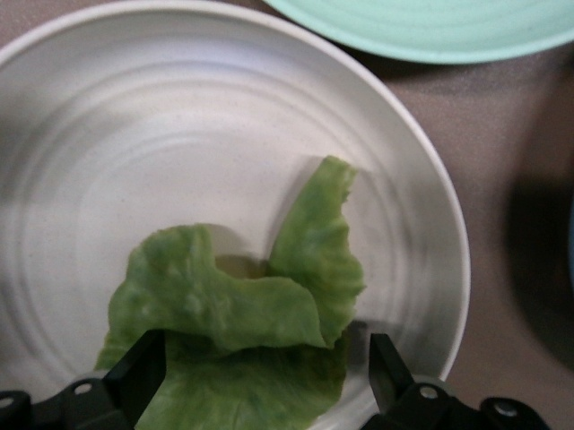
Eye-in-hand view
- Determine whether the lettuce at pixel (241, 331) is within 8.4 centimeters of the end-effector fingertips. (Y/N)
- Y.
